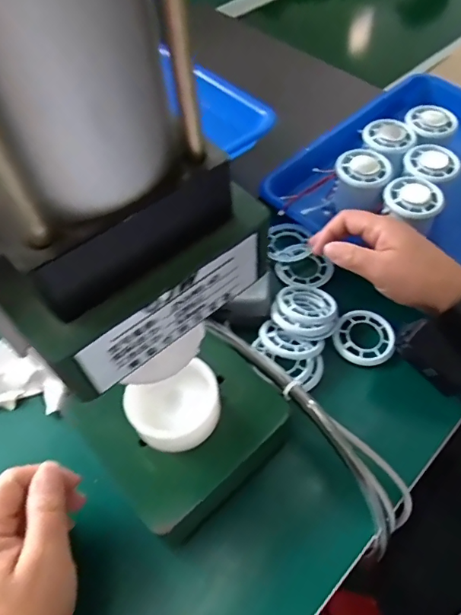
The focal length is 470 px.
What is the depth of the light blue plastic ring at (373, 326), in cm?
42.3
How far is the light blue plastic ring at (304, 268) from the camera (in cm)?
46.2
